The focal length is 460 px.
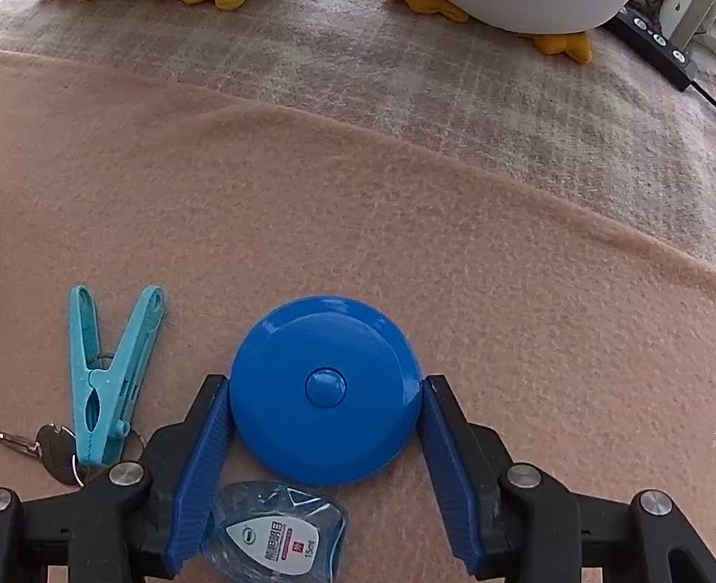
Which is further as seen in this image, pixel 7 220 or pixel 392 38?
pixel 392 38

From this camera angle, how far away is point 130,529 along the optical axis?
0.212 ft

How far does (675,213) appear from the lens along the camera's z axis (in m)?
0.157

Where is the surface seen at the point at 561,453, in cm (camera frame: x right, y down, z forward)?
(6.2, 4.9, 12.3)

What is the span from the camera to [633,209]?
0.512 feet

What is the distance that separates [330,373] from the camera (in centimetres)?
11.0

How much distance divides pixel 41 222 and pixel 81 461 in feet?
0.296

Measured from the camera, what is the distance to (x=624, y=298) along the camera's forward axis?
141mm

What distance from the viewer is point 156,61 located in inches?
6.66

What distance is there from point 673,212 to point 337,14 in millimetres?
171

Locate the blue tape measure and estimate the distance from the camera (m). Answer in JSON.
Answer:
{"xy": [325, 390], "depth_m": 0.109}

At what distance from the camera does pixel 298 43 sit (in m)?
0.175

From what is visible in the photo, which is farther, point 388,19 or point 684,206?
point 388,19

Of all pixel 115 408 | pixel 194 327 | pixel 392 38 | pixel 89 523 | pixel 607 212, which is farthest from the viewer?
pixel 392 38

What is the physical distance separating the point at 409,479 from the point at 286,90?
0.469 feet

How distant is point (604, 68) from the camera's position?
18.3 centimetres

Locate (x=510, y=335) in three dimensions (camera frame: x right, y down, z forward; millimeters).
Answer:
(46, 14, 135)

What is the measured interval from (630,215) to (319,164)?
0.394 ft
